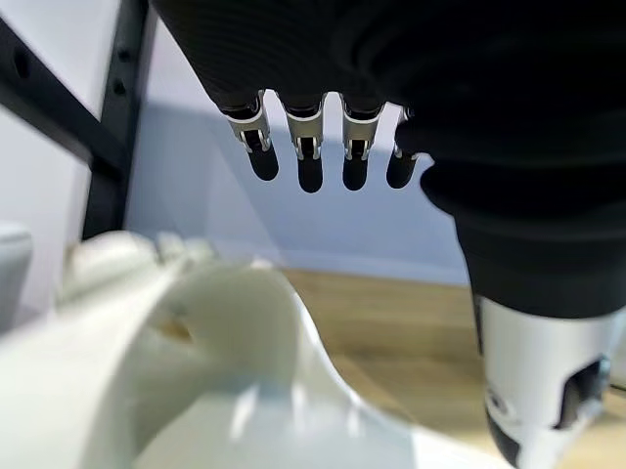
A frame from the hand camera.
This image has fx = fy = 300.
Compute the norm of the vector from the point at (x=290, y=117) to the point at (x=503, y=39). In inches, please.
4.8 inches

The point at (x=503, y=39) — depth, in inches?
1.8 inches

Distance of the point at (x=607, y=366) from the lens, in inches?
2.9 inches

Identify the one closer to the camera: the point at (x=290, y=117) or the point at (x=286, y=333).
The point at (x=290, y=117)

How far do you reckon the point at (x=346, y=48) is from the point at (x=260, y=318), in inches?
6.6 inches

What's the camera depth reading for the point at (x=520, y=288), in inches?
2.8 inches

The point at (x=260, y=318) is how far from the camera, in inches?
7.9 inches

